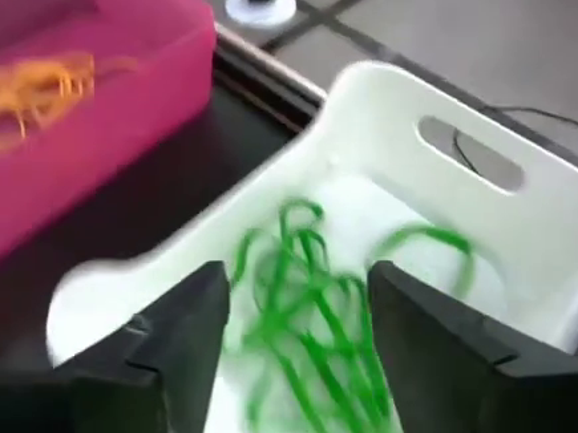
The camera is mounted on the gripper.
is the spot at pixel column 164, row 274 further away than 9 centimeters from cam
Yes.

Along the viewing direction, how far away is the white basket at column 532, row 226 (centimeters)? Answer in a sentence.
The camera is separated from the white basket at column 532, row 226 by 21.0 centimeters.

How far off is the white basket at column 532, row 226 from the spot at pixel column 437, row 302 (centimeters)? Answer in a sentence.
Going straight from the spot at pixel column 437, row 302 to the white basket at column 532, row 226 covers 15.4 centimeters.

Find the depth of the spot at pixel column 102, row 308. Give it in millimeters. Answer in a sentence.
Looking through the camera, the spot at pixel column 102, row 308 is about 152 millimeters away.

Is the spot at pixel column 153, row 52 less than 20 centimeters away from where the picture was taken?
No.

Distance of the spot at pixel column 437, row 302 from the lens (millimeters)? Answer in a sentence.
The distance from the camera to the spot at pixel column 437, row 302 is 83 millimeters.

